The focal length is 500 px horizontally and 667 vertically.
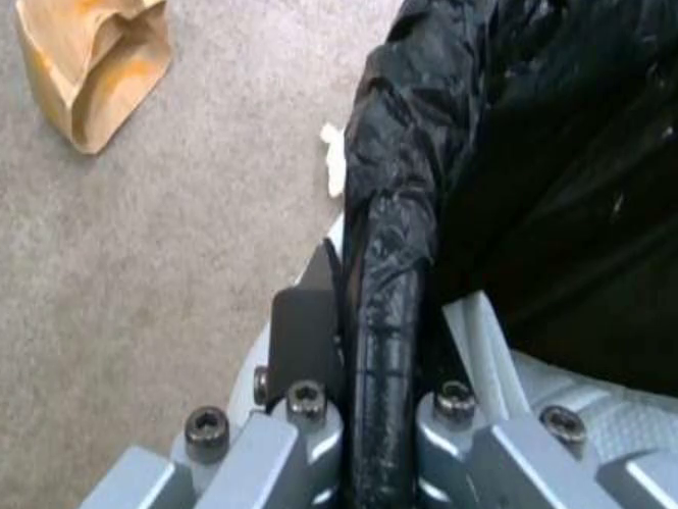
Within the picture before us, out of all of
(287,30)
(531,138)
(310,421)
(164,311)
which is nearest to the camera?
(310,421)

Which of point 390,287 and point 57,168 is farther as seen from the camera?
point 57,168

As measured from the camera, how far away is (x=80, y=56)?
1.595 ft

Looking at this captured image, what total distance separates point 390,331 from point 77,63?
48.9 cm

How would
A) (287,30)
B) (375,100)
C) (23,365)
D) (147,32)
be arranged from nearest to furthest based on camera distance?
(375,100)
(23,365)
(147,32)
(287,30)

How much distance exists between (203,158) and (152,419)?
22.4 cm

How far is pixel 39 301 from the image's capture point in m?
0.426

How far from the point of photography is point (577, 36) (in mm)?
150

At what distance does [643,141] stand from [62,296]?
17.25 inches

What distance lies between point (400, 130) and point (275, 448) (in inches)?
2.47

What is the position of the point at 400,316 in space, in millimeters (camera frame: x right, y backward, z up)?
(12, -100, -9)

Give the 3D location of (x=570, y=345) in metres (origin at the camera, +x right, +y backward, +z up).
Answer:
(0.097, -0.218, -0.029)

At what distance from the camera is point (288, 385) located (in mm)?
102

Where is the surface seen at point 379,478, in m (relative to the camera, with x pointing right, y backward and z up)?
(0.007, -0.090, -0.030)

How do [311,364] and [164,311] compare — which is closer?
[311,364]

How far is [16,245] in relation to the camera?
1.445 feet

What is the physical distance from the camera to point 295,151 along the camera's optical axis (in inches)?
22.93

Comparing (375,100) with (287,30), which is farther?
(287,30)

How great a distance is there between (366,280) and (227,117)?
1.656 feet

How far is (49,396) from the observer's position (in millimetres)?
397

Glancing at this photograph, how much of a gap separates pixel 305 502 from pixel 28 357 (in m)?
0.409

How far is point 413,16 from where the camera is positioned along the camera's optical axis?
0.129 m

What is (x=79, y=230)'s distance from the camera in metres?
0.464
